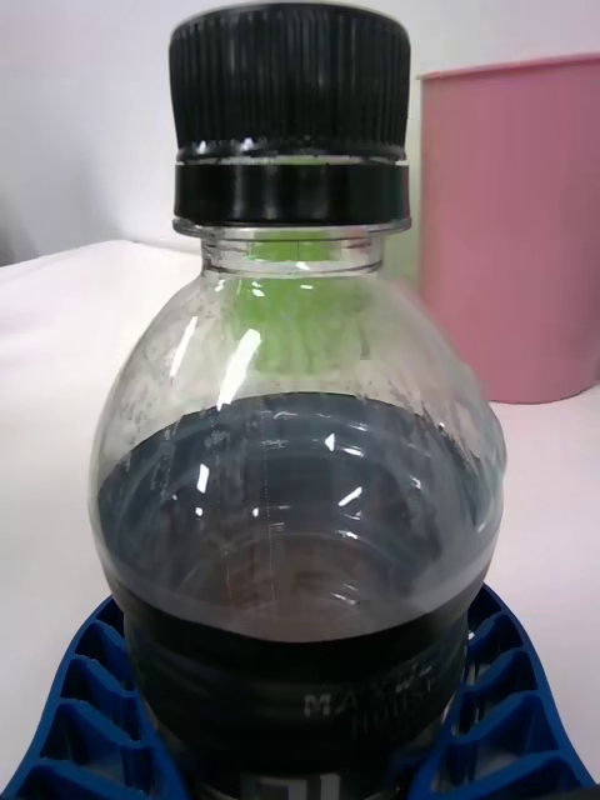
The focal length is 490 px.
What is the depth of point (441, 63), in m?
0.45
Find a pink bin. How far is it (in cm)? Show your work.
Position in the image: (511, 195)
Endpoints: (510, 66), (510, 401)
Apparent size = 401 - 66 = 335 px
True size ≈ 21.8 cm
Distance = focal length × true size / apparent size = 490 × 21.8 / 335 = 31.9 cm
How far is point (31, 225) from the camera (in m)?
1.30
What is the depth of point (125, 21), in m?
0.71
